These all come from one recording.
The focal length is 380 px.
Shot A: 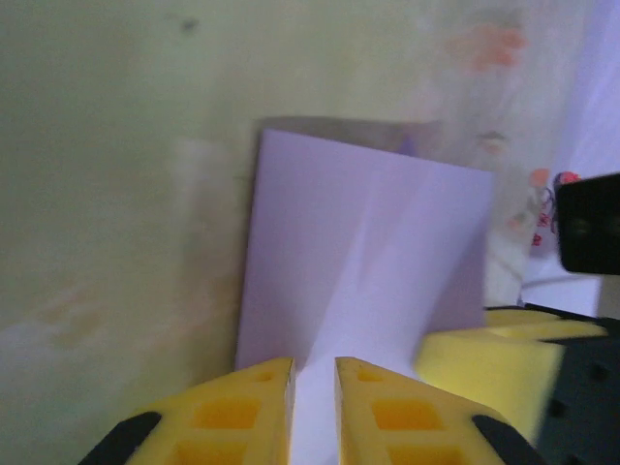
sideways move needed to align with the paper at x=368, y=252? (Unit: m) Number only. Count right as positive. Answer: 0.015
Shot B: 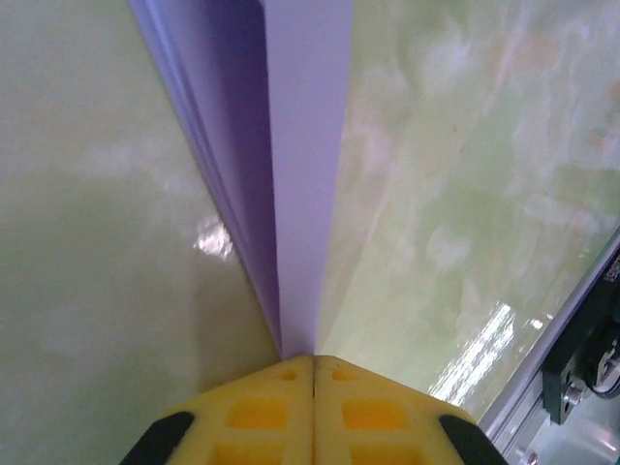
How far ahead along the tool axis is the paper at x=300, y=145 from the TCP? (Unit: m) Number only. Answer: 0.007
